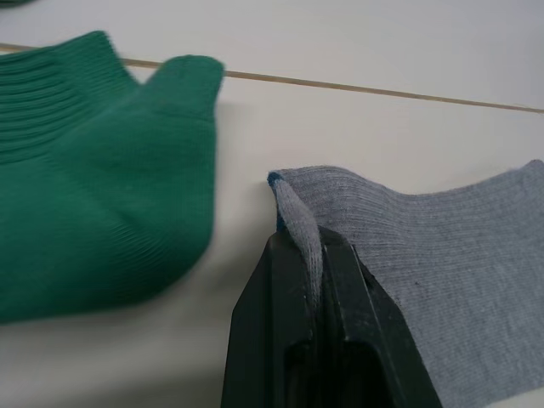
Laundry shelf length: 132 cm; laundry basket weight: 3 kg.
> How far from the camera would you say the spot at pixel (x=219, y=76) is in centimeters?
13.0
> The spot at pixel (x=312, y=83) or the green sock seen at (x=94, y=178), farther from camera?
spot at pixel (x=312, y=83)
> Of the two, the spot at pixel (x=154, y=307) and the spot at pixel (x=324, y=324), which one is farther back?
spot at pixel (x=154, y=307)
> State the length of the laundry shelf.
132 cm
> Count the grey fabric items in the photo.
There is one grey fabric item.
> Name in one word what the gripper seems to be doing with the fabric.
Grasping
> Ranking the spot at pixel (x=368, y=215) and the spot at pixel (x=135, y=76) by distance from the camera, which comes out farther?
spot at pixel (x=135, y=76)
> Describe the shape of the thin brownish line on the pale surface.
It is a long, straight line.
